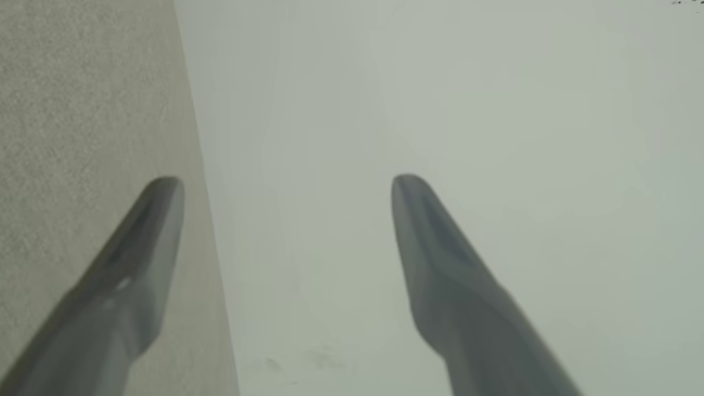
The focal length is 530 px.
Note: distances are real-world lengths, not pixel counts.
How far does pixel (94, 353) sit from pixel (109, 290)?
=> 1.1 cm
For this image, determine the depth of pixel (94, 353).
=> 7.1 cm
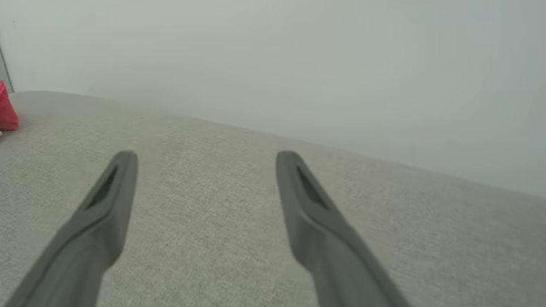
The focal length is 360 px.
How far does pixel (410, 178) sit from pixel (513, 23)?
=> 23.3 cm
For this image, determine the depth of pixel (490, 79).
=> 46.5 cm
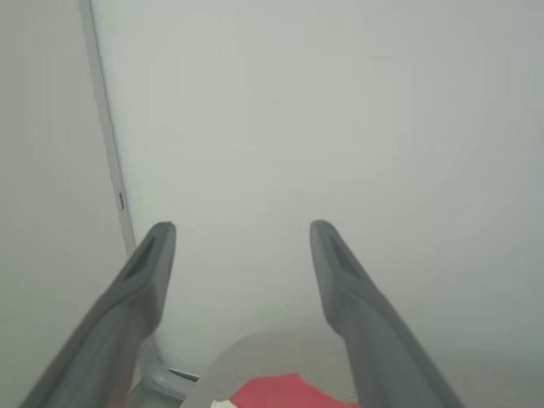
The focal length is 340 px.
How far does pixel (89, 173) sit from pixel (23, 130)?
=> 14.0 cm
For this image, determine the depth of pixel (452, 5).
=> 44.5 cm
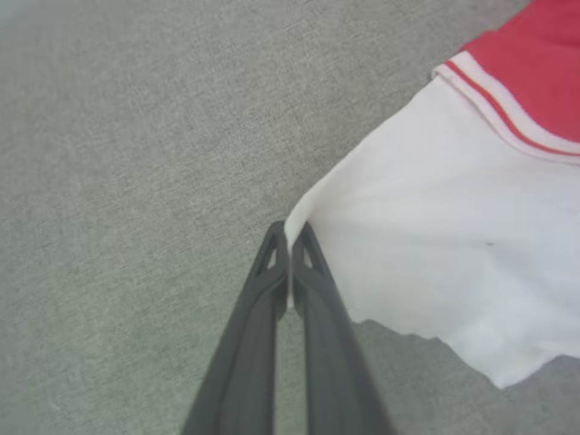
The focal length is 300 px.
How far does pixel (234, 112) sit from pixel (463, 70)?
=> 11.3 cm
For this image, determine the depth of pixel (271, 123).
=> 14.7 cm
